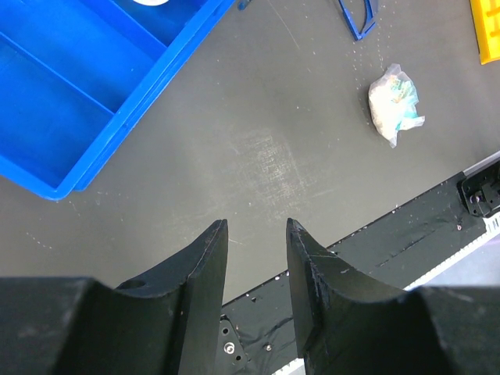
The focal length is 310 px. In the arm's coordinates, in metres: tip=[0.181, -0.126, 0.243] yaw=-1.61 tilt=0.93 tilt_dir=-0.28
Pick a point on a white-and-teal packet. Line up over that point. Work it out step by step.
White-and-teal packet: pixel (394, 105)
Spot straight below the gripper: (200, 208)
Offset right in the picture ≈ 0.251 m
Offset up in the picture ≈ 0.134 m
Picture right, in the arm's axes = (cos(yaw), sin(yaw)) = (cos(-1.61), sin(-1.61)) = (-0.039, -0.999)
Picture up, in the arm's axes = (-sin(yaw), cos(yaw)) = (0.999, -0.039)
Move = offset right × picture right + offset up × picture up = 0.251 × (-0.039, -0.999) + 0.134 × (0.999, -0.039) = (0.124, -0.256) m
New position = tip + move = (0.181, -0.126) + (0.124, -0.256) = (0.305, -0.382) m
Length of the move = √(0.124² + (-0.256)²) = 0.284 m
Lined up before the move (within 0.02 m)? 0.284 ≥ 0.02, so no
